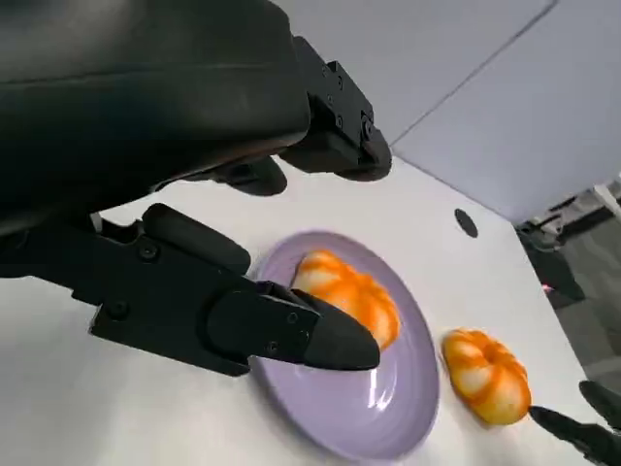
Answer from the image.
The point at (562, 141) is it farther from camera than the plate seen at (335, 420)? yes
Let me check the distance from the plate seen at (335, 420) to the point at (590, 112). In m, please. 0.553 m
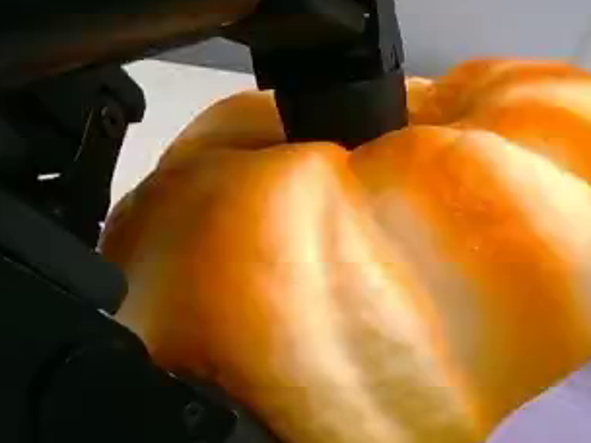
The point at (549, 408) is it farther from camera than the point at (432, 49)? no
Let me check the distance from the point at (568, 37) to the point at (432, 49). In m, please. 0.088 m
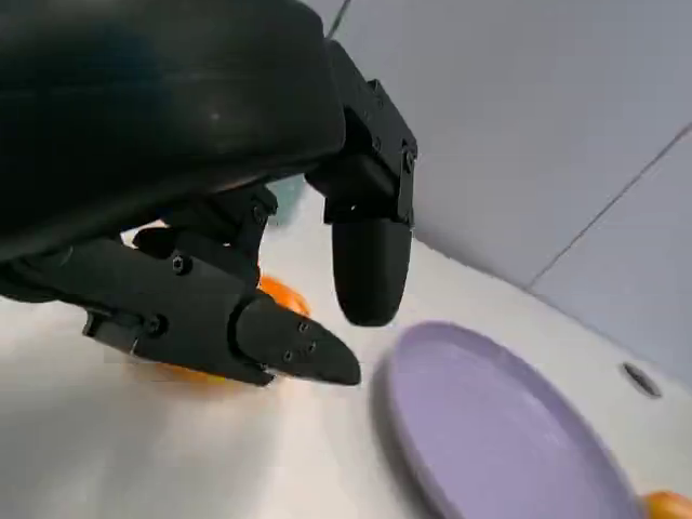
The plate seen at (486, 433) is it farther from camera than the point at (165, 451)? yes
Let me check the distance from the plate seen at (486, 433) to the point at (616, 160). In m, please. 0.377 m
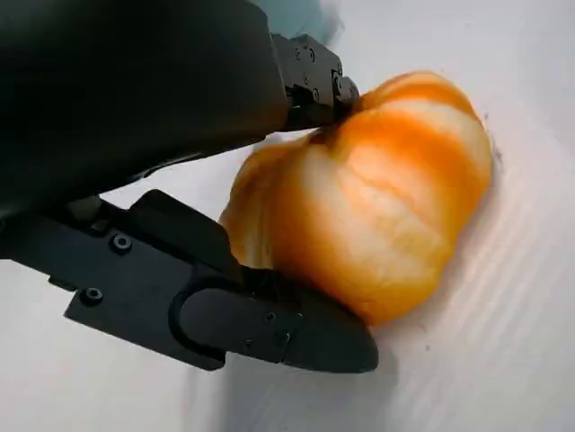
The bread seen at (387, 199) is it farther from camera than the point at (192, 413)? no
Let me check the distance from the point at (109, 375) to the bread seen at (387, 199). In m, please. 0.195 m
